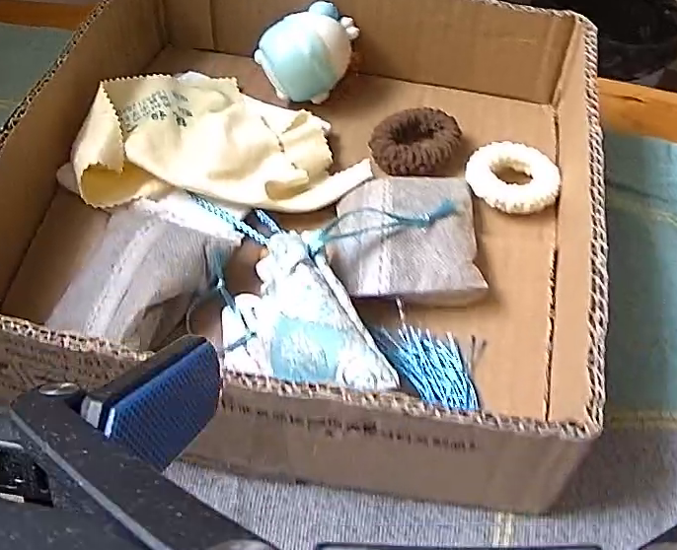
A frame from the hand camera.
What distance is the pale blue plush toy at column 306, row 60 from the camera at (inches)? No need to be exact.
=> Approximately 15 in.
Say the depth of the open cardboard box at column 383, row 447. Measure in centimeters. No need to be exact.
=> Roughly 24 cm.
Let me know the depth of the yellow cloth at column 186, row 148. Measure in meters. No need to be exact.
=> It's roughly 0.35 m from the lens.
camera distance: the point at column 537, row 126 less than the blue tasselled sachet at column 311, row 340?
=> No
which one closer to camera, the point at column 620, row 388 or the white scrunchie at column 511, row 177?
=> The point at column 620, row 388 is in front.
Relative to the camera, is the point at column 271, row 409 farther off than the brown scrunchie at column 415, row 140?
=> No
